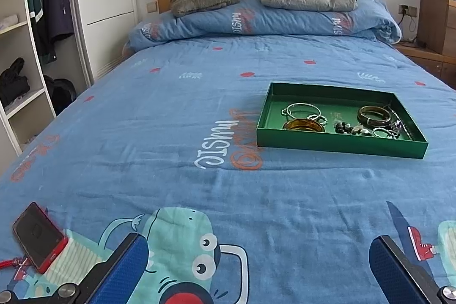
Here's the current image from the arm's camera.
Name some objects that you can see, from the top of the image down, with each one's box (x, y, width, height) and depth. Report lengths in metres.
black bag: [44, 75, 33, 40]; 1.193 m
green tray: [257, 82, 171, 77]; 0.569 m
gold bracelet: [283, 118, 42, 14]; 0.483 m

